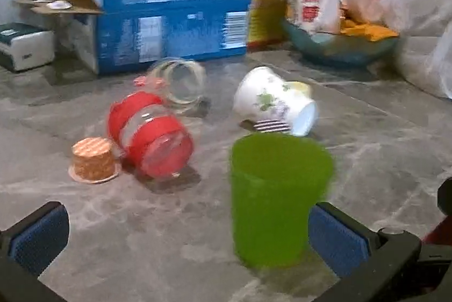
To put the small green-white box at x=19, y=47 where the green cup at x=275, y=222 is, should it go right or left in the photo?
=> right
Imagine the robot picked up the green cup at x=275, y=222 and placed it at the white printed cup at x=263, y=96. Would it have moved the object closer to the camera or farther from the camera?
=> farther
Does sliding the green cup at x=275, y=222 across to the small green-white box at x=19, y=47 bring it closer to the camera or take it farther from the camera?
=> farther
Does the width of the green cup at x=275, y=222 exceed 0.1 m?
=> No
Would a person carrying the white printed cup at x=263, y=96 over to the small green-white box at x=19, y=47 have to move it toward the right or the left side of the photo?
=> left
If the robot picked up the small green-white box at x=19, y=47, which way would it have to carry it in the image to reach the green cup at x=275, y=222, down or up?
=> down
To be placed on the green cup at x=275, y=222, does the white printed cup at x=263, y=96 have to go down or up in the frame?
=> down
